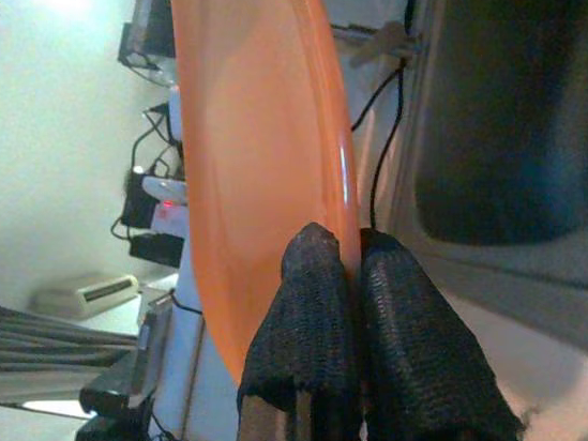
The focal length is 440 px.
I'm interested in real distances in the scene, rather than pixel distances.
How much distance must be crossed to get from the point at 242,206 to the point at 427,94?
345 mm

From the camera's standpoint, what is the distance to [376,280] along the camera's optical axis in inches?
2.86

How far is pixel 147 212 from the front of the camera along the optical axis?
0.602m

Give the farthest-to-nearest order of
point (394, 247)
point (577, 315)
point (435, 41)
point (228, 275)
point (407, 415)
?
point (435, 41) > point (228, 275) > point (577, 315) > point (394, 247) > point (407, 415)

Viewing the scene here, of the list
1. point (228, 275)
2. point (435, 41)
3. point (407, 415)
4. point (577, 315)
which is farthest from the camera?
point (435, 41)

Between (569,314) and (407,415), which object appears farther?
(569,314)

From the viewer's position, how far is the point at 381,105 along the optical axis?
54.3 cm

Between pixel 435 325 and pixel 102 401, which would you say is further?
pixel 102 401

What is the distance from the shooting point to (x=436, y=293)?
0.229ft

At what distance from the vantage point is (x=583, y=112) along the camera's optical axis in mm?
420

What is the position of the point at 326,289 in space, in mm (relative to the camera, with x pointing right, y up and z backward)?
(5, -12, -72)

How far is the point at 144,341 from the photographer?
1.635 feet

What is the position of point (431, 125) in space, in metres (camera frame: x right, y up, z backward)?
(0.149, 0.103, -0.464)

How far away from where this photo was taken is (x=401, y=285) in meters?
0.070

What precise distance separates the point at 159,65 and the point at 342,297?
0.730 m

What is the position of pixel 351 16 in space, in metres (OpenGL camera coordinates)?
(0.076, 0.270, -0.564)

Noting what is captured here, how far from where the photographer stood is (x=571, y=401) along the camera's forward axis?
15.9 centimetres

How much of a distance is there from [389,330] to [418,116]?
448 mm

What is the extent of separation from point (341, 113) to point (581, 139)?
1.425ft

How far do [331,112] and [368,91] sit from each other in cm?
48.4

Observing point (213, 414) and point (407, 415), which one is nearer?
point (407, 415)

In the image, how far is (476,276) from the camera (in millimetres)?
264

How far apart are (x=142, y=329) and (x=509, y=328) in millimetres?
408
